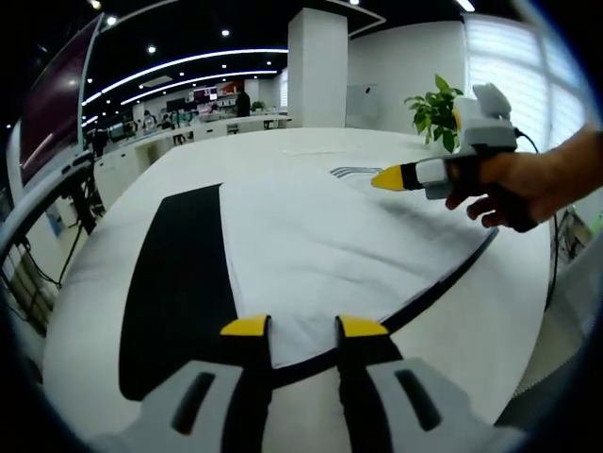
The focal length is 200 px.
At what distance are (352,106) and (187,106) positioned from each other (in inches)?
172.36

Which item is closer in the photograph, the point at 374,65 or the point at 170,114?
the point at 374,65

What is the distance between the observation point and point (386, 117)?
8.569ft

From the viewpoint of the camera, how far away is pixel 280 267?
0.528 feet

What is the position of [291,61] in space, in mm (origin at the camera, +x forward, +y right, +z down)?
(2284, -178, -2531)

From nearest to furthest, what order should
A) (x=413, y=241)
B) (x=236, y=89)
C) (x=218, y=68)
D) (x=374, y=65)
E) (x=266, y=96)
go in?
(x=413, y=241)
(x=374, y=65)
(x=218, y=68)
(x=236, y=89)
(x=266, y=96)

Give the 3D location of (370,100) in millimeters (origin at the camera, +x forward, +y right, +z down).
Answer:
(2714, 1137, -2107)

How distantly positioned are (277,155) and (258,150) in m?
0.095

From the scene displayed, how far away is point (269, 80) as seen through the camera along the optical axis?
561.2 centimetres

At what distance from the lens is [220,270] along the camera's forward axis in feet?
0.525

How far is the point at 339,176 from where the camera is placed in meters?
0.316

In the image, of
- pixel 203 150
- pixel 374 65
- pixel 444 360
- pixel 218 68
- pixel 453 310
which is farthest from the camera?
pixel 218 68

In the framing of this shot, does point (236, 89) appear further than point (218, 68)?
Yes

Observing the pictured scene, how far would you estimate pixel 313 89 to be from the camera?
229.2 centimetres

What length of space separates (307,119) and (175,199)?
2.687 meters

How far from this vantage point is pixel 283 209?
0.780 ft

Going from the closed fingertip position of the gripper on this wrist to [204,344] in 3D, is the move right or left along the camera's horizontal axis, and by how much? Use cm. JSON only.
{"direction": "left", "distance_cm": 6.8}

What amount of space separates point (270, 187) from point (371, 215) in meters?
0.155

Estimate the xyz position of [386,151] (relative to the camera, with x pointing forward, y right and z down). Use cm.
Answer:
(57.3, 27.2, -24.2)

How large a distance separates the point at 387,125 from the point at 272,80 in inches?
207.42

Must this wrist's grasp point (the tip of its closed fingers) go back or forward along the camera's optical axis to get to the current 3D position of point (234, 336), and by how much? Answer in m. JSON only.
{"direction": "back", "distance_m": 0.038}

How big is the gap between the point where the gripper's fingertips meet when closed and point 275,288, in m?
0.039

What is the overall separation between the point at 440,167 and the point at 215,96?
5346 mm

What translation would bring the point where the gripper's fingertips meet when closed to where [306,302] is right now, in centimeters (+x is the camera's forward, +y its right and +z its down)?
(1.7, -0.1, -0.5)

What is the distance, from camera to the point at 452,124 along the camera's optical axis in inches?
21.91

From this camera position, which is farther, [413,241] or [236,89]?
[236,89]

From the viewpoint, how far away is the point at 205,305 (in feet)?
0.423
